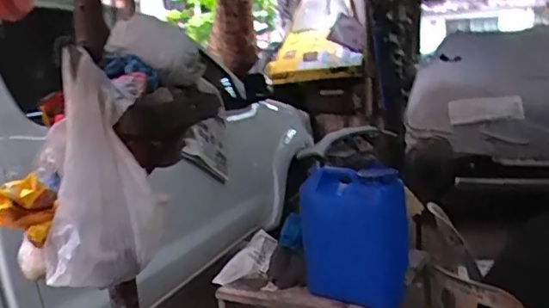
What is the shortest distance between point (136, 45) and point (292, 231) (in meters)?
1.072

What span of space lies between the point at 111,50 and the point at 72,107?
0.184 metres

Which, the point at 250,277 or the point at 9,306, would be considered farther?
the point at 250,277

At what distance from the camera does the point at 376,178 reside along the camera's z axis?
167.2 centimetres

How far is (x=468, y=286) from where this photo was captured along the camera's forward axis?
1.755 m

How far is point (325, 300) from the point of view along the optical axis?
70.51 inches

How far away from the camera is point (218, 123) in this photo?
2718 mm

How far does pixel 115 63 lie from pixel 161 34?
0.132 m

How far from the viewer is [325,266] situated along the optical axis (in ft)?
6.224

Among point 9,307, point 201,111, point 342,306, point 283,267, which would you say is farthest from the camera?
point 283,267

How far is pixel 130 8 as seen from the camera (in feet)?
3.456

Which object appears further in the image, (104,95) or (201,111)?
(201,111)

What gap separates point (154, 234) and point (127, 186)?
102 millimetres

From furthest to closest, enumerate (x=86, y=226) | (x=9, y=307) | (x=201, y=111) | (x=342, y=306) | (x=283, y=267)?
(x=283, y=267), (x=342, y=306), (x=9, y=307), (x=201, y=111), (x=86, y=226)

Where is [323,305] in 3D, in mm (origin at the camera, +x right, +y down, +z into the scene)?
(162, 496, 1780)

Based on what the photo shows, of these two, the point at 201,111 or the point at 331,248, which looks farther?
the point at 331,248

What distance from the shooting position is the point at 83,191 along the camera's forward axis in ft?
2.875

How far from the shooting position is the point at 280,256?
1.986 meters

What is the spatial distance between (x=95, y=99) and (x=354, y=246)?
1122 mm

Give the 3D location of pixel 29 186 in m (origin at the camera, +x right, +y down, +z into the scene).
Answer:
(-0.405, 0.053, 0.900)

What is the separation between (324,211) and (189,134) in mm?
943

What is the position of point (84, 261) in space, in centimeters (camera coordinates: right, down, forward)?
(-31.1, 17.5, 89.2)

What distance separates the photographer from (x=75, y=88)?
925mm
